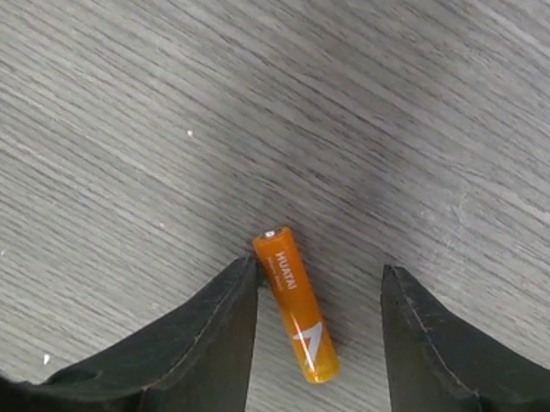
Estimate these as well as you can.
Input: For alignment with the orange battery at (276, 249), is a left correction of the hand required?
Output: yep
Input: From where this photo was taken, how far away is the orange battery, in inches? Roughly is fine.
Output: 6 inches
